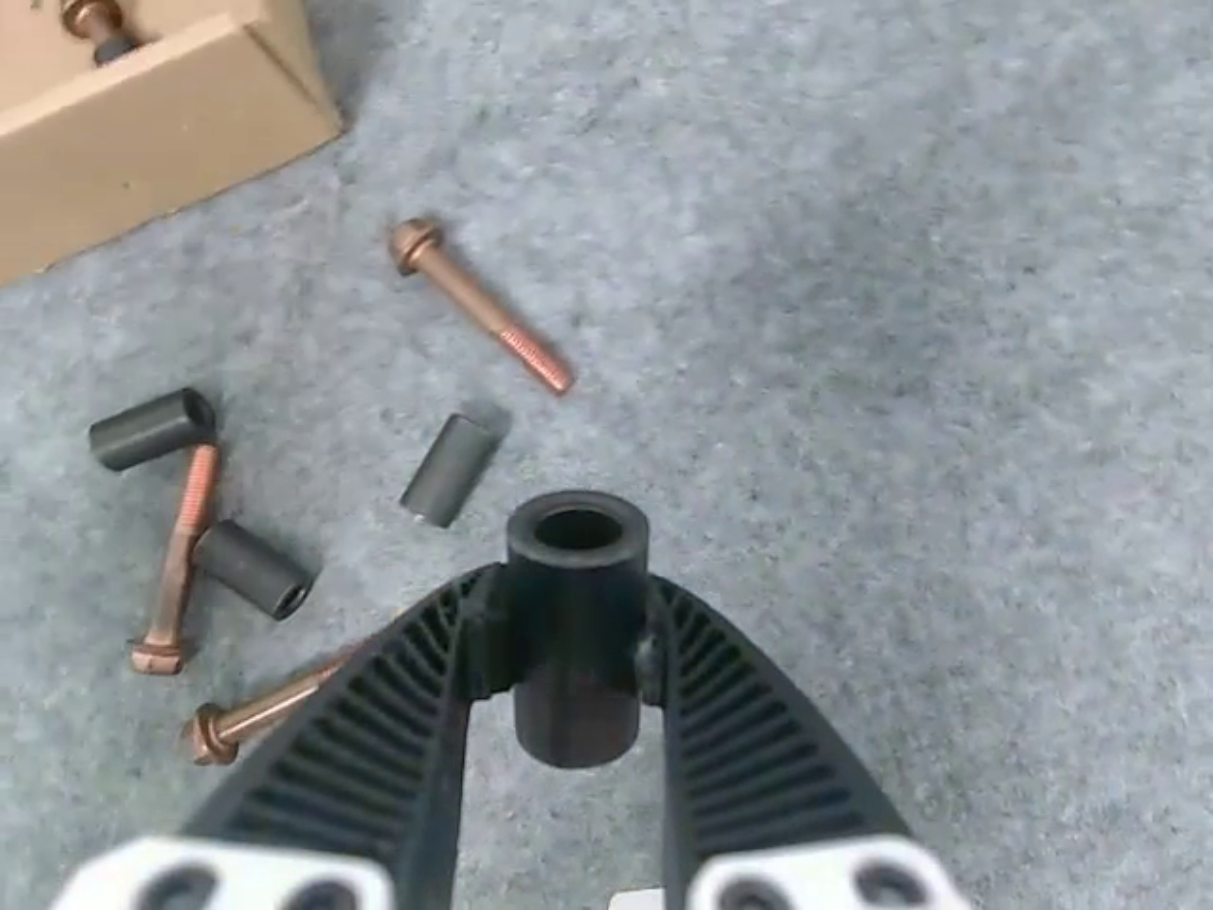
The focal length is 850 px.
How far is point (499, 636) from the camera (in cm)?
12.2
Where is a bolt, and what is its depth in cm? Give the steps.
Pixel: (414, 245)
Opposite edges: (398, 226), (533, 373)
Size in the image = √((533 - 398)² + (373 - 226)²) = 200 px
Actual size ≈ 6.4 cm
Distance from the camera = focal length × actual size / size in the image = 850 × 6.4 / 200 = 27.2 cm
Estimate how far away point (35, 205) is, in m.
0.265
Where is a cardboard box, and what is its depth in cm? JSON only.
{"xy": [110, 146], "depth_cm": 25.2}
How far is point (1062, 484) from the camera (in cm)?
26.8
